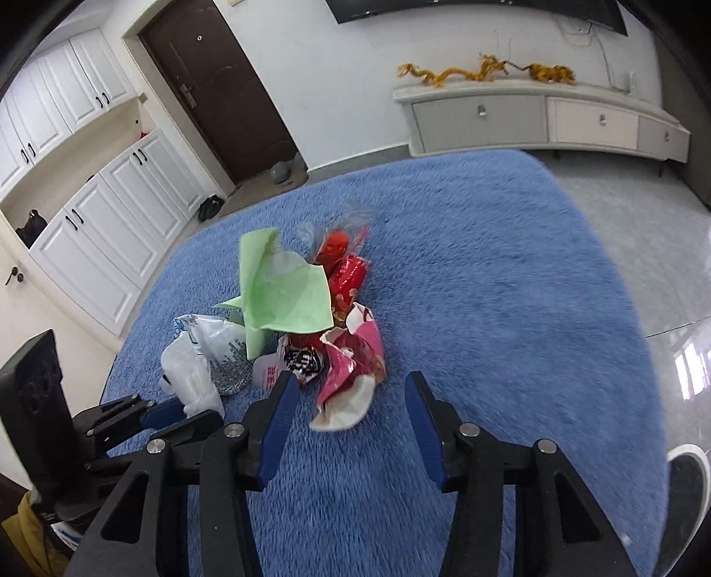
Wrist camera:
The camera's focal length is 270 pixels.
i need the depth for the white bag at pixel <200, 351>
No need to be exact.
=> 17 centimetres
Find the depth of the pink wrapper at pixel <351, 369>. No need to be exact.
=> 13 centimetres
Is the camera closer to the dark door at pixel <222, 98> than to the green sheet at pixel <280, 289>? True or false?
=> False
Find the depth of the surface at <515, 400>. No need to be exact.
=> 11 centimetres
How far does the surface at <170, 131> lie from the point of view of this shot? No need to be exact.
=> 148 centimetres
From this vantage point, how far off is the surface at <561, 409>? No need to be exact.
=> 10 centimetres
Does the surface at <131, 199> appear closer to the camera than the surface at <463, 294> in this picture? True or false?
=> False
